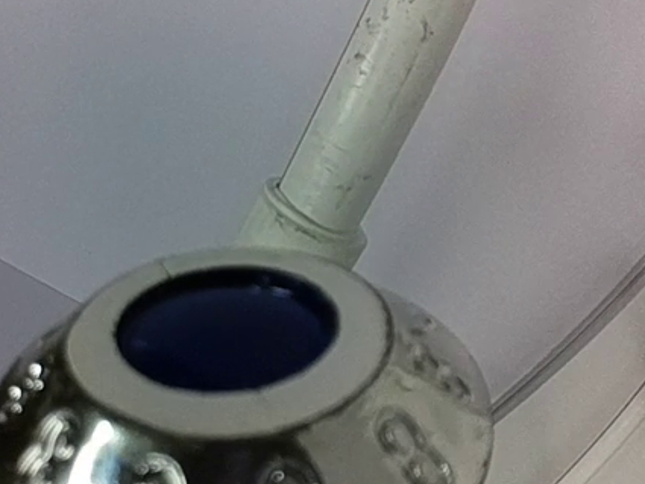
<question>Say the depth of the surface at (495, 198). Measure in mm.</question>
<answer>Somewhere near 516 mm.</answer>
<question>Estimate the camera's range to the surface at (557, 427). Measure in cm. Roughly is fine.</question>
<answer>Around 52 cm.</answer>
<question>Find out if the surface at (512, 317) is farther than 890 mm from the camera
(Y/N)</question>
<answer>N.</answer>
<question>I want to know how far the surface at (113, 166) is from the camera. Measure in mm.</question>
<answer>It's roughly 549 mm from the lens.</answer>
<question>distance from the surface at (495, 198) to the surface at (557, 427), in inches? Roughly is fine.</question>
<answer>Estimated: 10 in.</answer>
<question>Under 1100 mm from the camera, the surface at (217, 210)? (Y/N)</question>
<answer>Y.</answer>
